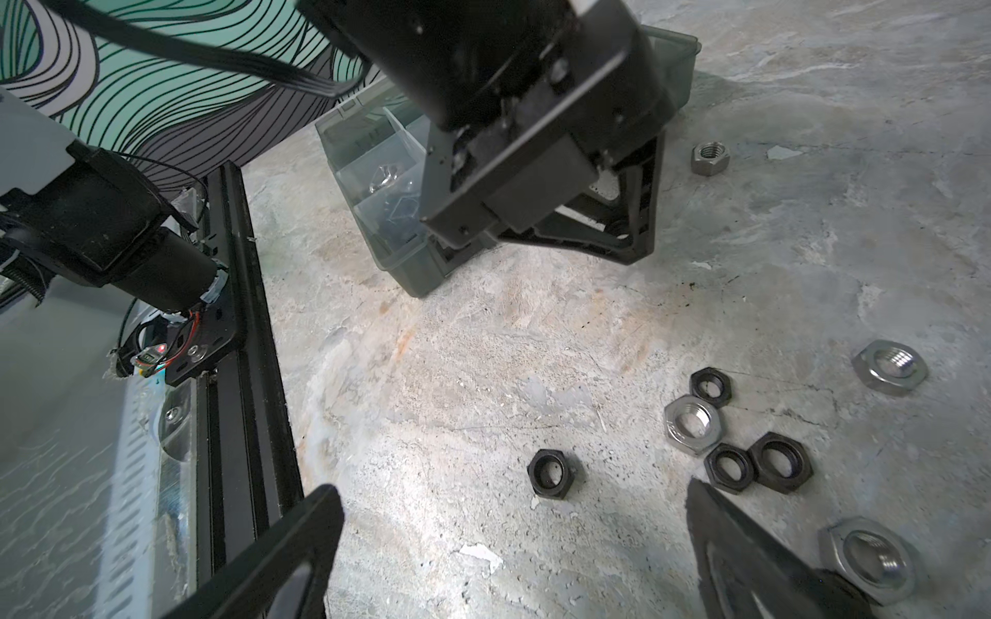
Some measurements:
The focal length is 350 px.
the black nut at 772,441 L/R: Right.
lateral correction for the silver nut at 889,366: Right.
the black nut at 772,441 distance to camera: 6 in.
